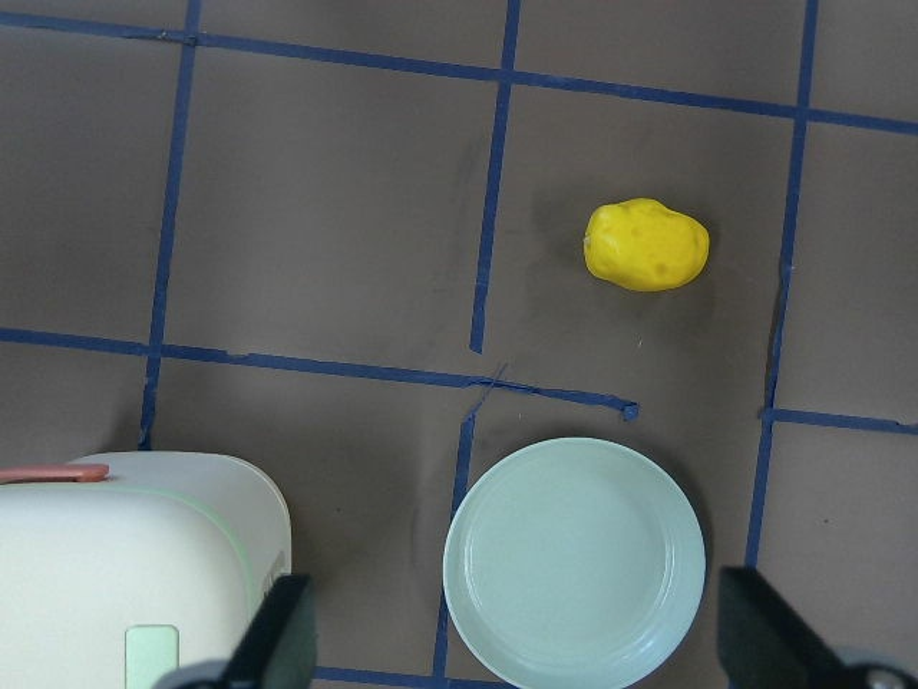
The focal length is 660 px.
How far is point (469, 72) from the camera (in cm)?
51.1
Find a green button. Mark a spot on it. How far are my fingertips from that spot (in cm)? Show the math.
Where the fingertips would meet: pixel (512, 589), depth ≈ 16.0 cm
Green button: pixel (151, 645), depth ≈ 32.8 cm
Ahead = object depth - fingertip depth = 32.8 - 16.0 = 16.8 cm
Right of the fingertips ≈ -16.8 cm
Down from the fingertips ≈ 9.2 cm
Distance = √(ahead² + right² + down²) = √(16.8² + (-16.8)² + 9.2²) = 25.5 cm
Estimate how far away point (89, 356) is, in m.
0.505
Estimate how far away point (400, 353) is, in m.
0.513
